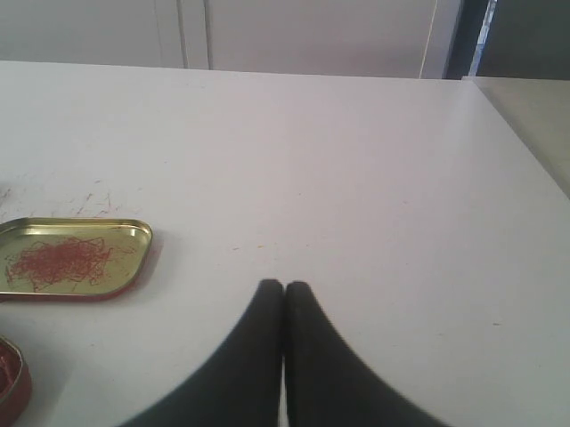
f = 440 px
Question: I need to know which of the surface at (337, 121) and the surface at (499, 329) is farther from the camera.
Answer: Looks like the surface at (337, 121).

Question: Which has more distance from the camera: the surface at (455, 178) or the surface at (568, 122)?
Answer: That would be the surface at (568, 122).

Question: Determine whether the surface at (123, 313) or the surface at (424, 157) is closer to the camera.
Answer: It looks like the surface at (123, 313) is nearer.

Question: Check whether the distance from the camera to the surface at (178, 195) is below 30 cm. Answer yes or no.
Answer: no

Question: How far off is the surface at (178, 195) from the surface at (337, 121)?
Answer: Around 23.0 cm.

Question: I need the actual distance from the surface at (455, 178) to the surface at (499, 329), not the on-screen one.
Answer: 18.7 cm

